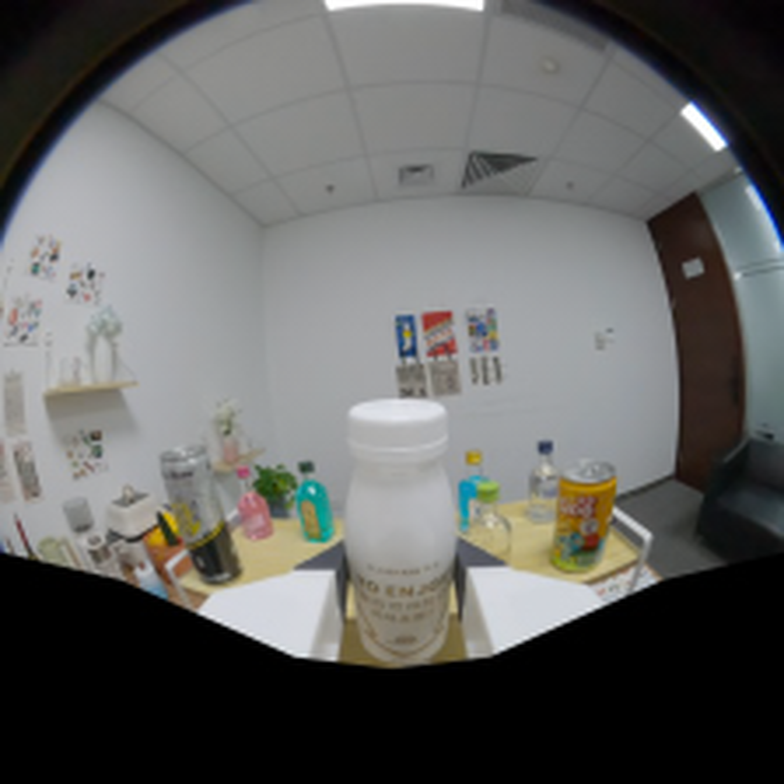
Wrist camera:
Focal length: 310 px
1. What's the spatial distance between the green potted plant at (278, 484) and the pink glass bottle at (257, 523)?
Around 116.7 centimetres.
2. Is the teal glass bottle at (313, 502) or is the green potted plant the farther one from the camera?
The green potted plant sits farther back.
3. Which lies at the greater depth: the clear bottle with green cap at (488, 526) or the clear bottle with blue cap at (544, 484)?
The more distant is the clear bottle with blue cap.
